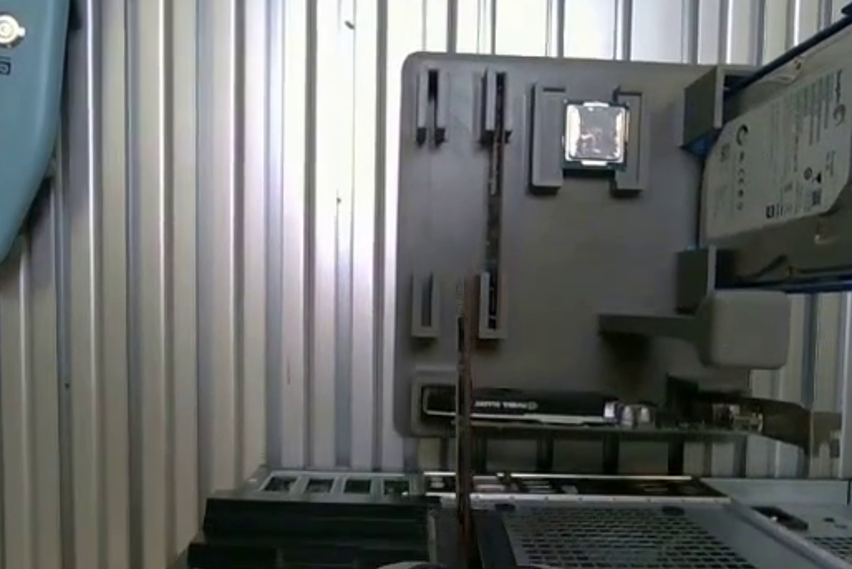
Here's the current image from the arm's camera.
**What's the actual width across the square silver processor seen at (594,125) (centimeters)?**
That'd be about 3.3 cm.

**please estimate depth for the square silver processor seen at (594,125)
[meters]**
Around 0.354 m.

